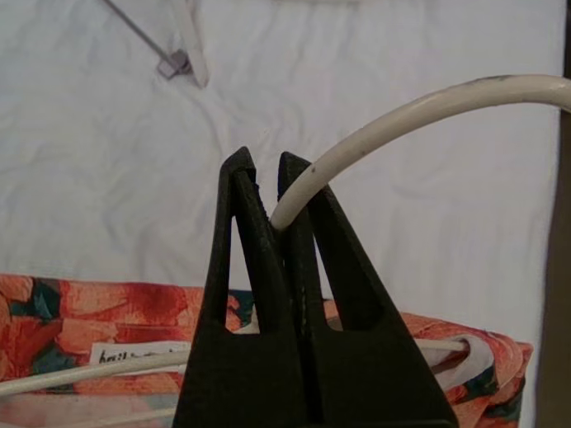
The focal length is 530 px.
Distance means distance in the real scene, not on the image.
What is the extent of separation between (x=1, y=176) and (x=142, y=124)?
20.9cm

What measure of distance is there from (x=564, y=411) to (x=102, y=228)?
3.408ft

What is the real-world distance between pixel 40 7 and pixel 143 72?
22.9 centimetres

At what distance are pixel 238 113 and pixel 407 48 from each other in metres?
0.295

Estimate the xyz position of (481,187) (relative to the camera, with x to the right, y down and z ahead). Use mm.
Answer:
(262, -37, 753)

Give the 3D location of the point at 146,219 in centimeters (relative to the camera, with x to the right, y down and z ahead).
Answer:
(-18.6, 0.7, 69.8)

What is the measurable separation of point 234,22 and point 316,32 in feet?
0.440

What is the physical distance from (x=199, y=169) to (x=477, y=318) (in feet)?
1.314

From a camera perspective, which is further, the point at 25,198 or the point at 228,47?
the point at 228,47

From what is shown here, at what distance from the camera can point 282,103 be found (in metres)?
0.793

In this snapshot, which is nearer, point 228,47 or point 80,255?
point 80,255

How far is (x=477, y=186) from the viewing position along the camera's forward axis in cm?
75.2

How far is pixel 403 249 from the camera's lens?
27.58 inches

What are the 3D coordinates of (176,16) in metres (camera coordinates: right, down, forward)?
(-0.173, -0.312, 0.819)

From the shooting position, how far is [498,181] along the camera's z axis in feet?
2.496

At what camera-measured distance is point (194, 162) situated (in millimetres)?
743

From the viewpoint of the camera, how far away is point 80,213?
694 mm

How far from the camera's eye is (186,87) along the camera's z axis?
0.798 metres

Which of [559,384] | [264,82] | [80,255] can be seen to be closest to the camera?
[80,255]

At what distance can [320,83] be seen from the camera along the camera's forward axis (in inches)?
32.07

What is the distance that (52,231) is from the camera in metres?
0.678

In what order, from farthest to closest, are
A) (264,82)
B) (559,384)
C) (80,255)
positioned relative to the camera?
1. (559,384)
2. (264,82)
3. (80,255)

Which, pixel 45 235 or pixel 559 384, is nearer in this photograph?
pixel 45 235
